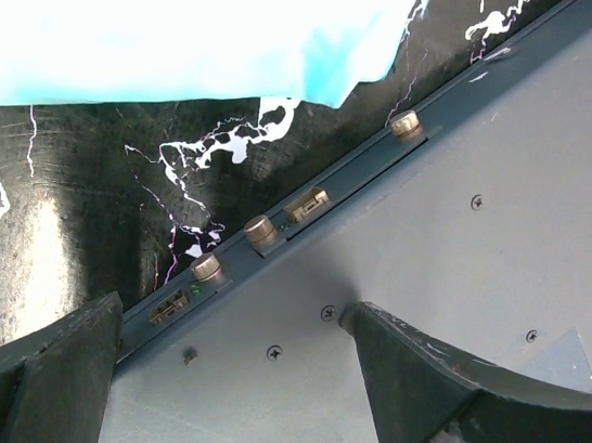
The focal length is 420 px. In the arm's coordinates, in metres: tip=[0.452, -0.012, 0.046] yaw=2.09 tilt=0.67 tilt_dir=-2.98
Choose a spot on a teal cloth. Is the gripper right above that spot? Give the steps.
Teal cloth: at (149, 42)
Spot straight below the gripper: (242, 312)
Error right in the picture ≈ -0.029 m
Error up in the picture ≈ 0.084 m
Picture right, in the arm's axes = (cos(yaw), sin(yaw)) = (cos(2.09), sin(2.09)) = (-0.496, 0.868)
Picture up, in the arm's axes = (-sin(yaw), cos(yaw)) = (-0.868, -0.496)
Move = error right × picture right + error up × picture up = -0.029 × (-0.496, 0.868) + 0.084 × (-0.868, -0.496) = (-0.059, -0.067) m
Goal = tip + move = (0.452, -0.012) + (-0.059, -0.067) = (0.393, -0.079) m
Length of the move = √((-0.059)² + (-0.067)²) = 0.089 m
Lined up (within 0.02 m)? 0.089 ≥ 0.02, so no
